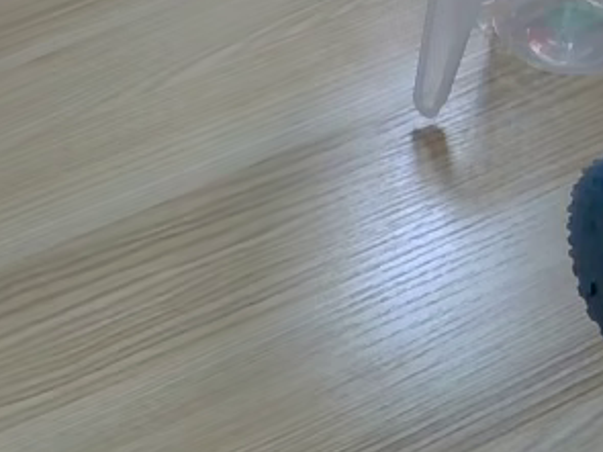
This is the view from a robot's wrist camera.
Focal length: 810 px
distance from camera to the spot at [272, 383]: 331 mm
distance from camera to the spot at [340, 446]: 315 mm
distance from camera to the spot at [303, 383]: 330 mm
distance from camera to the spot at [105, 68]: 445 mm
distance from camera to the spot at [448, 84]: 385 mm
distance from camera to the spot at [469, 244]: 362 mm
